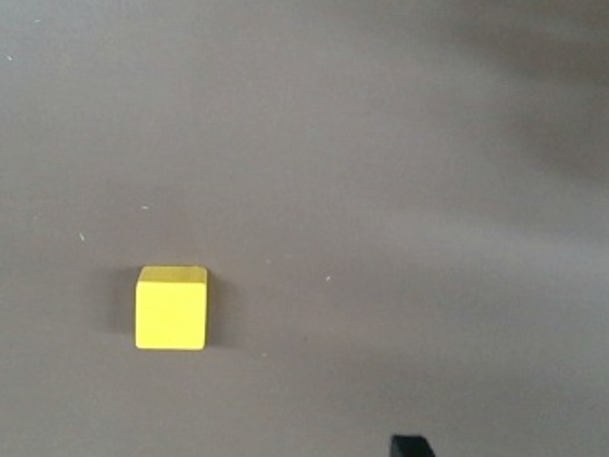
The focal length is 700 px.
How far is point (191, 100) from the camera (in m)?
0.525
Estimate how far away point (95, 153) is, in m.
0.531
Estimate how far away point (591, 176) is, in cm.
53.4
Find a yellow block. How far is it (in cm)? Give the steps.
Pixel: (169, 292)
Opposite edges: (169, 349), (172, 268)
Apparent size = √((172 - 169)² + (349 - 268)²) = 81 px
Actual size ≈ 5.9 cm
Depth = focal length × actual size / apparent size = 700 × 5.9 / 81 = 51.0 cm
